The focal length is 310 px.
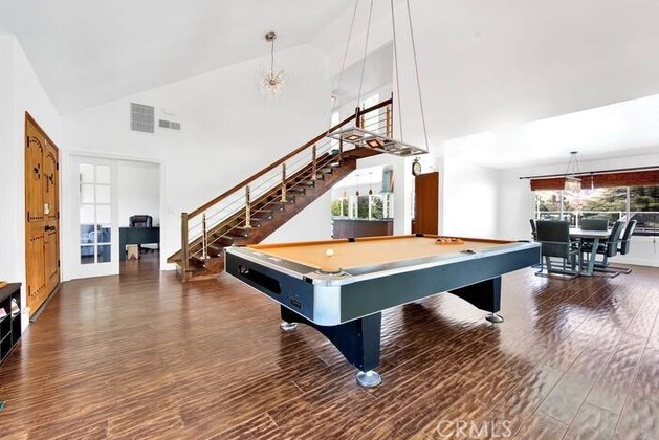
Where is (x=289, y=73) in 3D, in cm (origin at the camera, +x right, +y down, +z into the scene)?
(-92, -338, 717)

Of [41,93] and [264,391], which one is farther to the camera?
[41,93]

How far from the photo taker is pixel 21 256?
280 centimetres

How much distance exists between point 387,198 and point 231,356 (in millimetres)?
9597

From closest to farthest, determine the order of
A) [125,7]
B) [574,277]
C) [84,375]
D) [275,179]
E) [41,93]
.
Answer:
[84,375] → [125,7] → [41,93] → [574,277] → [275,179]

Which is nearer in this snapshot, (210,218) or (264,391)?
(264,391)

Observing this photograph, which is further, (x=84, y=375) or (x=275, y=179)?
(x=275, y=179)

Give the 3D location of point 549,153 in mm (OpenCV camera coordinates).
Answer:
(4733, -1433, 6679)

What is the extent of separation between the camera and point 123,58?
11.6 feet

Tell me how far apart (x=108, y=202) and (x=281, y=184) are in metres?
3.01

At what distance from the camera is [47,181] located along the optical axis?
3.84m

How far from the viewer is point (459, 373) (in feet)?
6.78

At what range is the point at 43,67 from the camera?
314 cm

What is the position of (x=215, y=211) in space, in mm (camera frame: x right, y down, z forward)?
(-2228, -176, 6082)

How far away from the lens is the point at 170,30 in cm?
349

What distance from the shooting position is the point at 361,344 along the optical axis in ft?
6.32

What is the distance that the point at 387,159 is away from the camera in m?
7.94

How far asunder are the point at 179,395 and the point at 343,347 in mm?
1008

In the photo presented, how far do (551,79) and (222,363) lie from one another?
17.3 ft

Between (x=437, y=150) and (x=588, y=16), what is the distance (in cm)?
319

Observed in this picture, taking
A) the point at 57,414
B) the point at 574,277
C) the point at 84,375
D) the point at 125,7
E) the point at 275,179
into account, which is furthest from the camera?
the point at 275,179

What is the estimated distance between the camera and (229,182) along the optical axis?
20.7ft

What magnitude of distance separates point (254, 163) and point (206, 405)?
545 cm
